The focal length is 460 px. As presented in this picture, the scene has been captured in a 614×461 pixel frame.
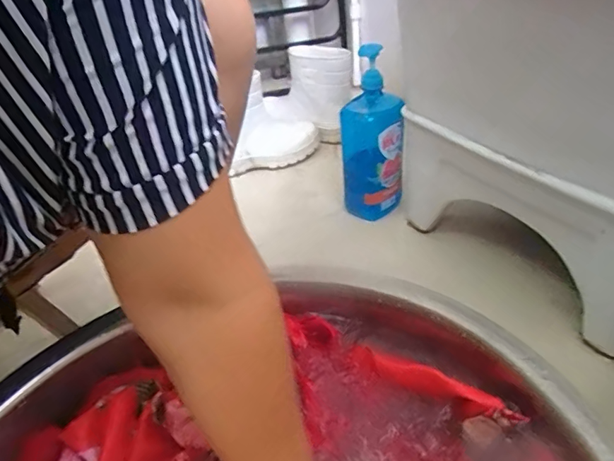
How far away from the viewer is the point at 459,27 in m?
0.54

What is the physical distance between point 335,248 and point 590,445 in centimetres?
59.4

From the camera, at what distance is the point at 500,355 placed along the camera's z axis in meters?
0.41

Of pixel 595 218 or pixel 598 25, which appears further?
pixel 595 218

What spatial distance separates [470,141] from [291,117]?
566 mm

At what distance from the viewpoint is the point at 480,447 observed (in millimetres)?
378

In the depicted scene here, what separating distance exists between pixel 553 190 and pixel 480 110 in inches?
5.40

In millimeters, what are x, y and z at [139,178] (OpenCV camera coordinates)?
(-79, -25, 226)

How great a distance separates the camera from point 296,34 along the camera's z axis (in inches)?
54.61

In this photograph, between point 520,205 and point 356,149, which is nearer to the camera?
point 520,205

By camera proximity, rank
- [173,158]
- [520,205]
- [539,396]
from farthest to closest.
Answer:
[520,205] > [539,396] > [173,158]

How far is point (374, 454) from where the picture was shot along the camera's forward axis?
15.25 inches

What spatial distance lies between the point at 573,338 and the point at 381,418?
1.129 ft

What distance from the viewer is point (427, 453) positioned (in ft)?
1.26

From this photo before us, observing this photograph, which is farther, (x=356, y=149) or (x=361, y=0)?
(x=361, y=0)

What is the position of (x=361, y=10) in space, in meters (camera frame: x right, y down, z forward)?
(0.145, -0.582, 1.217)

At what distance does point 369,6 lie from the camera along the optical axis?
3.907 feet

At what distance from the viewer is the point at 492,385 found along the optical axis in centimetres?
41.3

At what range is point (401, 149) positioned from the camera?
0.80 m

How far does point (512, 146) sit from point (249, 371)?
0.44 meters

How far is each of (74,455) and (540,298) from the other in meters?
0.60

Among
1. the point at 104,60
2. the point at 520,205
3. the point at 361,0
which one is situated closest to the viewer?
the point at 104,60

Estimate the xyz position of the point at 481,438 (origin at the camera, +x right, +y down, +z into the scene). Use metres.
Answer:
(0.148, 0.176, 0.383)
